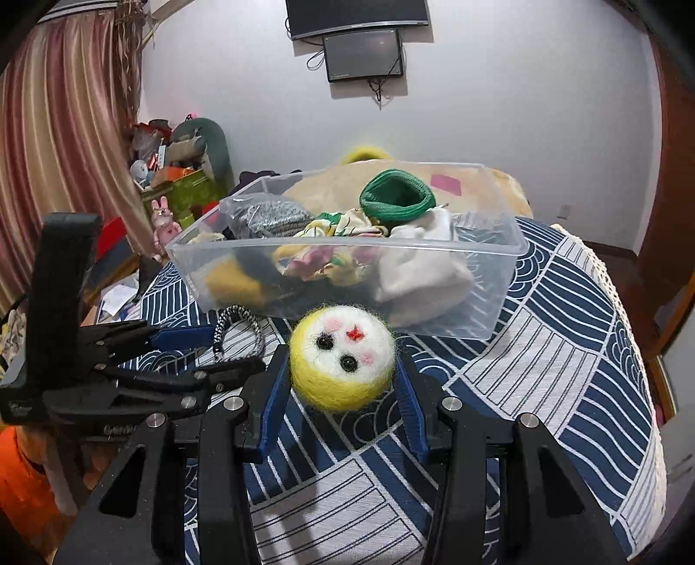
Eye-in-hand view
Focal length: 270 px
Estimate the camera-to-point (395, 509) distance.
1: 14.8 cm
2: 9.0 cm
2

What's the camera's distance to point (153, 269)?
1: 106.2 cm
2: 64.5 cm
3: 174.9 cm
2

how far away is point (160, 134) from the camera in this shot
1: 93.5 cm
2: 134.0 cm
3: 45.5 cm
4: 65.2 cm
2

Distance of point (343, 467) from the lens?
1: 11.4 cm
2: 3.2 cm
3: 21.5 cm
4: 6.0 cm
1

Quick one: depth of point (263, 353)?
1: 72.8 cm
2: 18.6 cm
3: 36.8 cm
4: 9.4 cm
2

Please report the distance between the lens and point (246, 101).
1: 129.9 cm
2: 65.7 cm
1

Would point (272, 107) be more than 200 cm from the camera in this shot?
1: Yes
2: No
2

